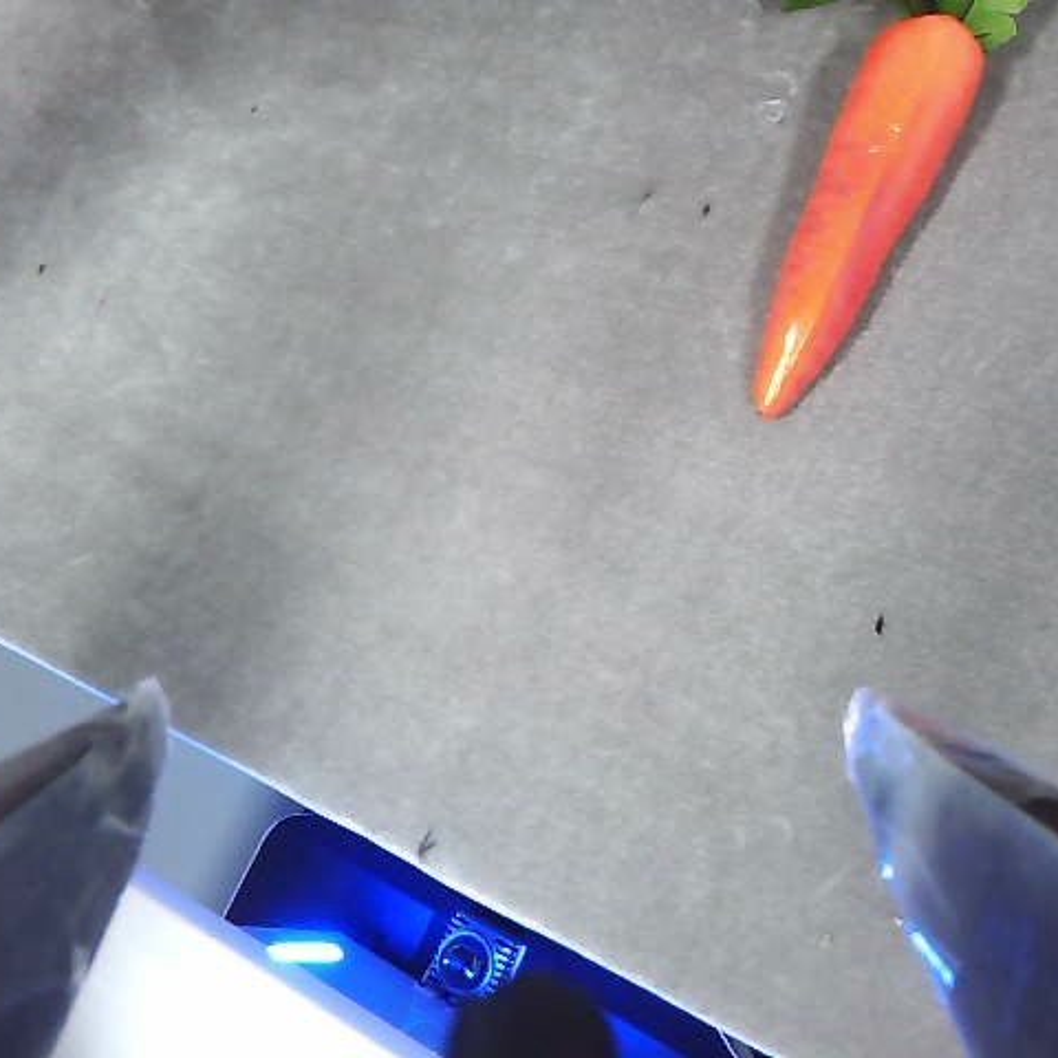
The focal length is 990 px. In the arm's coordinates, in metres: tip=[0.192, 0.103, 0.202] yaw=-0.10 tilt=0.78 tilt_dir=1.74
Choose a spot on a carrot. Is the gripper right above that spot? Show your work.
Carrot: pixel (867, 201)
Going straight down, the gripper lands at: (666, 830)
Error right in the image ≈ 0.077 m
Error up in the image ≈ 0.192 m
Image right, in the arm's axes = (cos(yaw), sin(yaw)) = (cos(-0.10), sin(-0.10)) = (0.995, -0.100)
Image up, in the arm's axes = (-sin(yaw), cos(yaw)) = (0.100, 0.995)
Move = error right * image right + error up * image up = 0.077 * (0.995, -0.100) + 0.192 * (0.100, 0.995) = (0.096, 0.183) m
Goal = tip + move = (0.192, 0.103) + (0.096, 0.183) = (0.288, 0.286) m
Length of the move = sqrt(0.096^2 + 0.183^2) = 0.207 m
Lined up (within 0.02 m)? 0.207 >= 0.02, so no
